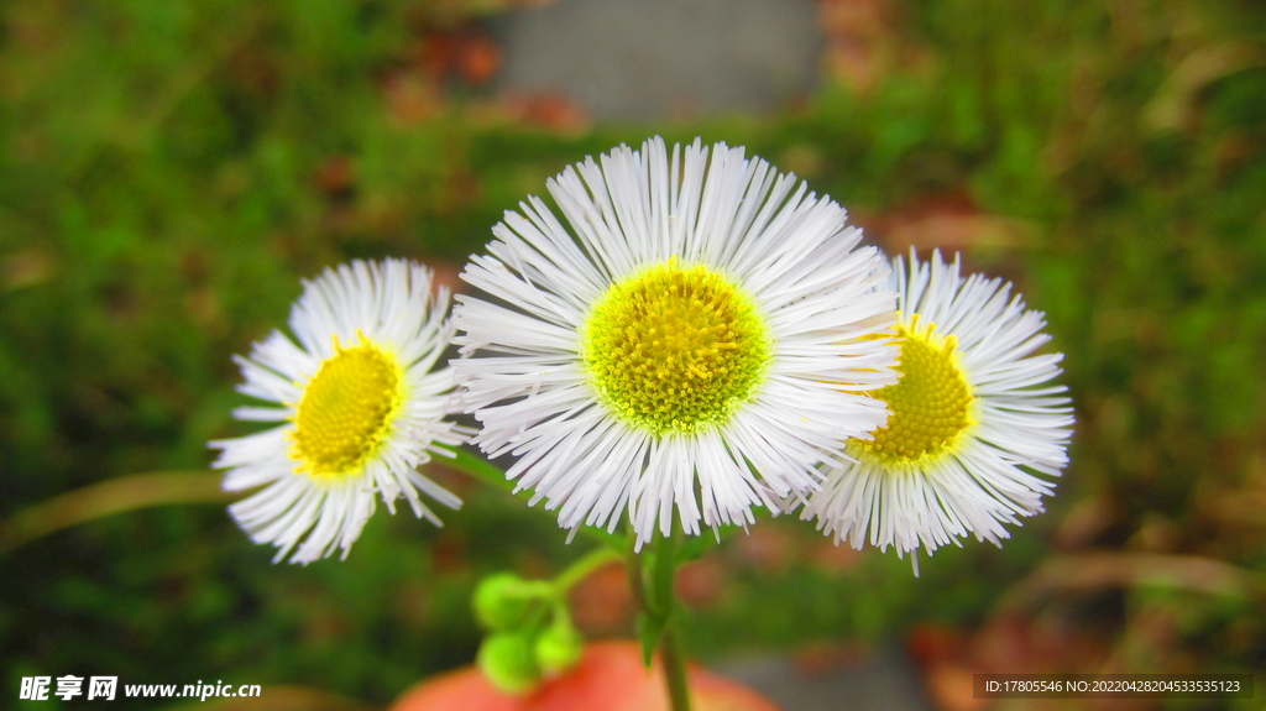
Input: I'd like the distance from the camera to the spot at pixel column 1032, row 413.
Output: Maybe 1.4 inches.
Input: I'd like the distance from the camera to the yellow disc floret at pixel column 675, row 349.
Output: Maybe 1.4 inches.
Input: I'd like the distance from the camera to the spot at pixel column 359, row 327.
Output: Maybe 1.6 inches.
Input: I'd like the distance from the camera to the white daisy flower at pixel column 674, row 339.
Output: Maybe 1.4 inches.
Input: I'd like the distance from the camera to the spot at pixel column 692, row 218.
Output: Maybe 1.5 inches.
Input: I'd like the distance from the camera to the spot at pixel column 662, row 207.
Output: Maybe 1.4 inches.
